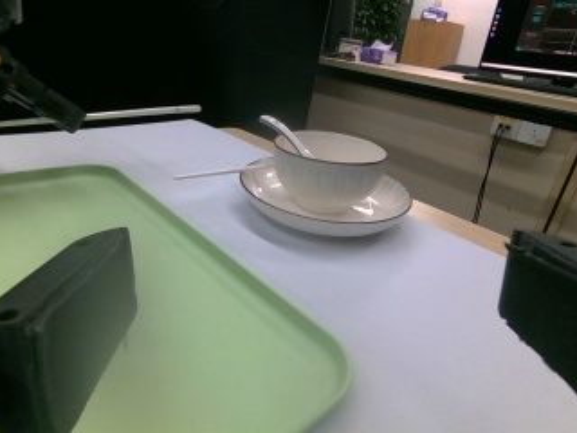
- width of the white bowl in scene: 10 centimetres
- viewer distance to the spoon at column 269, row 121: 41 centimetres
- the white plate distance from lens: 34 centimetres
